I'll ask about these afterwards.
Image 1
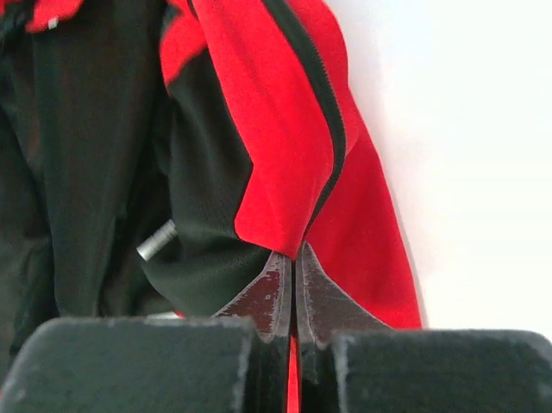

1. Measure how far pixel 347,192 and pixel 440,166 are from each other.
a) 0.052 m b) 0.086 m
b) 0.086 m
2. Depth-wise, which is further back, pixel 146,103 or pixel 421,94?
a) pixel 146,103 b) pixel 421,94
a) pixel 146,103
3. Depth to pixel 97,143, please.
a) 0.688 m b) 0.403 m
b) 0.403 m
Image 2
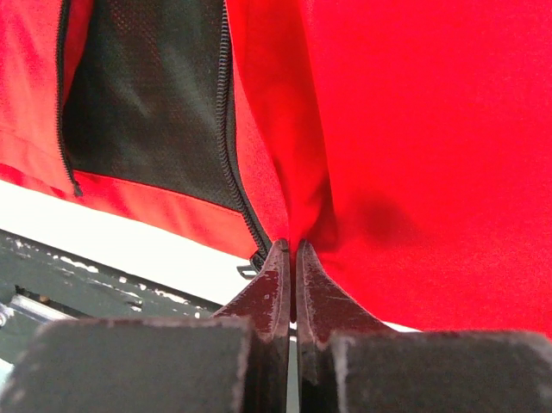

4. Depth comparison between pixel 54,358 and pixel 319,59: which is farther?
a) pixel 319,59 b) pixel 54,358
a) pixel 319,59
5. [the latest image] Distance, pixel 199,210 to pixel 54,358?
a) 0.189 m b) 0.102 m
a) 0.189 m
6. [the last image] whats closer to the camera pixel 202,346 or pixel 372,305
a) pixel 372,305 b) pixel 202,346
b) pixel 202,346
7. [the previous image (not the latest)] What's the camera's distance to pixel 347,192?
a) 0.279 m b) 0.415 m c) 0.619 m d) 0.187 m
a) 0.279 m
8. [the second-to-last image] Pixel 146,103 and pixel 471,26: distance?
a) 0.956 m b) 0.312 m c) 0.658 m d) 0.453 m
b) 0.312 m
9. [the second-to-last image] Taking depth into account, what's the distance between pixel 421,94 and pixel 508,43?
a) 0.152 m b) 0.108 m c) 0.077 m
c) 0.077 m
